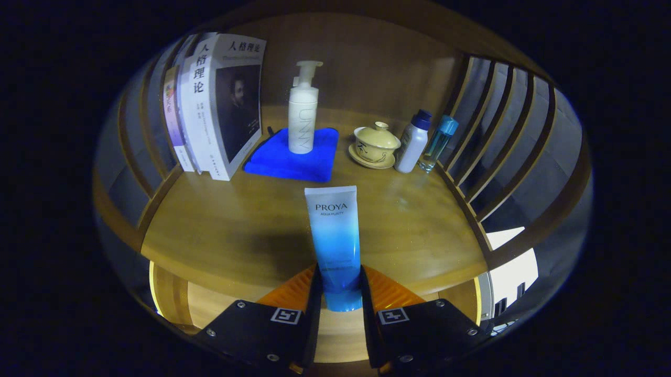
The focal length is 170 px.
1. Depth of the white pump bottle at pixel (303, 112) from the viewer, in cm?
~21.3 centimetres.
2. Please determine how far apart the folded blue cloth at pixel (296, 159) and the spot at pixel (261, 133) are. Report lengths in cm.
~15.2 centimetres.
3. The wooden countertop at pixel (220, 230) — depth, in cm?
~16.7 centimetres.
